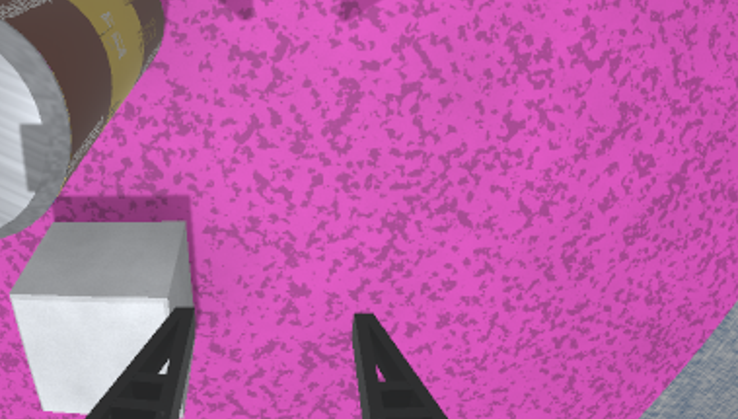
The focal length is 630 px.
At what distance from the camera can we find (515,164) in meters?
0.279

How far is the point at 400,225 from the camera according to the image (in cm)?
28.4

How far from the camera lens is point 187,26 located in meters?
0.229

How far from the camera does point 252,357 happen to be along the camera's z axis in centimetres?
30.6

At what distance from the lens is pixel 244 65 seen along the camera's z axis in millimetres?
240

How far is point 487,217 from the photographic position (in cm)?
28.9

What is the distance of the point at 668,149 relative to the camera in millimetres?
290

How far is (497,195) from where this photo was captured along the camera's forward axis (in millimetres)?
285

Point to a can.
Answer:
(2, 92)

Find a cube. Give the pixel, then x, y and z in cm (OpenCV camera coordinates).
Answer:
[98, 304], at (-9.6, 3.6, 20.9)
